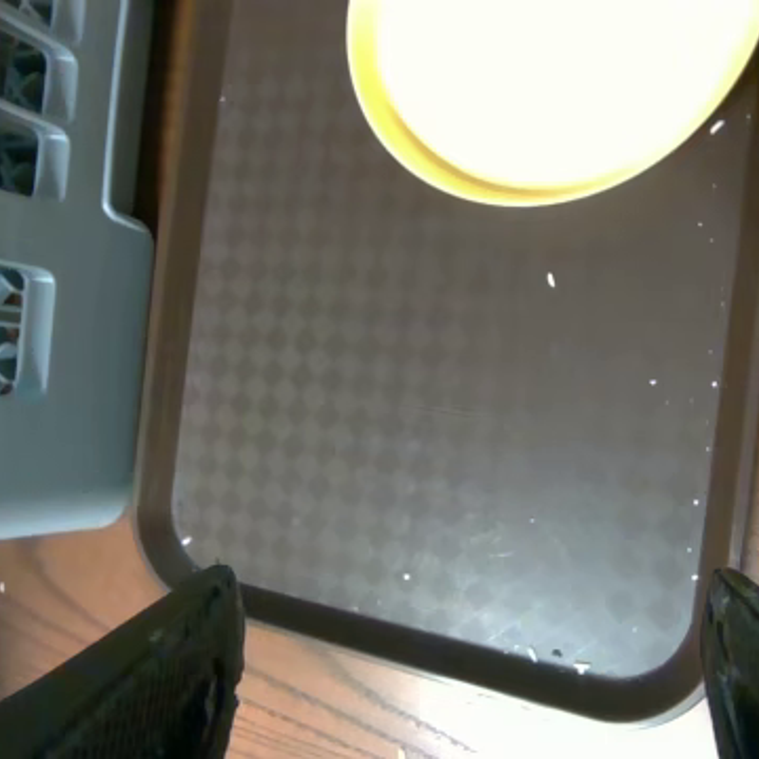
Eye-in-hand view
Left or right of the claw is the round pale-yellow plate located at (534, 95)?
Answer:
Measured against the claw, the round pale-yellow plate located at (534, 95) lies right.
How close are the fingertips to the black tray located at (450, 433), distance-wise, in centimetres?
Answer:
Distance from the claw tips to the black tray located at (450, 433) is estimated at 22.3 centimetres.
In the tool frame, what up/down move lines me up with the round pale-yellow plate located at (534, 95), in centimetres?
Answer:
The up/down move of the end effector in its own frame that lines it up with the round pale-yellow plate located at (534, 95) is 5.9 centimetres up.
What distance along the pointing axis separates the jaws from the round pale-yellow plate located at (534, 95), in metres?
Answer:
Moving straight along its axis, the tool tip reaches the level of the round pale-yellow plate located at (534, 95) after 0.259 metres.
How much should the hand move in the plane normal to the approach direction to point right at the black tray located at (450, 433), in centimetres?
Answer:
The in-plane displacement from the gripper axis to the black tray located at (450, 433) amounts to 0.8 centimetres left and 8.5 centimetres down.
